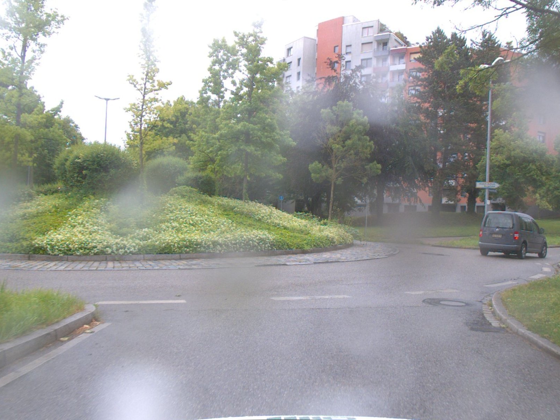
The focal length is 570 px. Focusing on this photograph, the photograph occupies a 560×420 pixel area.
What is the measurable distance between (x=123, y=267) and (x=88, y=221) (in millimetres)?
4573

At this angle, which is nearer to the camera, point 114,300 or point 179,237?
point 114,300

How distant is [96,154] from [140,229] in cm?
576

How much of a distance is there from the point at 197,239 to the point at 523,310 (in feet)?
33.6

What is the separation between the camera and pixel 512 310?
8.62 m

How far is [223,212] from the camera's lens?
2138cm

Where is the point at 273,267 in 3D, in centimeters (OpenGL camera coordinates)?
(-17, -140, -1436)

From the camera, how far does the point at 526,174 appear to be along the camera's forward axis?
42.9 meters

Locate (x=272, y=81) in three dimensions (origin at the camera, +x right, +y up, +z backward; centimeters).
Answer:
(-36, 565, -2594)

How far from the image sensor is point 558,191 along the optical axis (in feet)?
157

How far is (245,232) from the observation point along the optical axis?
58.2 feet

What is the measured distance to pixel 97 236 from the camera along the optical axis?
629 inches

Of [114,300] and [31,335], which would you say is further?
[114,300]

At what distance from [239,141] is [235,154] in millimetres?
666

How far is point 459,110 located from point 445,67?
4689cm

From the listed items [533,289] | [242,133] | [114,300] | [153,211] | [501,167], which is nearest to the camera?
[114,300]

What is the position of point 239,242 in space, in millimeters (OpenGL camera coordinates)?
(-1215, -929, -17193)

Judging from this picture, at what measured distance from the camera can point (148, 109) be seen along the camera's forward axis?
67.3 ft

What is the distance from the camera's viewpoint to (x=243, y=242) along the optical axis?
17292 mm

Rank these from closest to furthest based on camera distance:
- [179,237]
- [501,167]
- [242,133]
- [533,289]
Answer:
[533,289], [179,237], [242,133], [501,167]

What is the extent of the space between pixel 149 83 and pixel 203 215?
5.03m

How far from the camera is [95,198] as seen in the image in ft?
69.2

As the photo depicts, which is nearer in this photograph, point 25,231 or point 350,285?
point 350,285
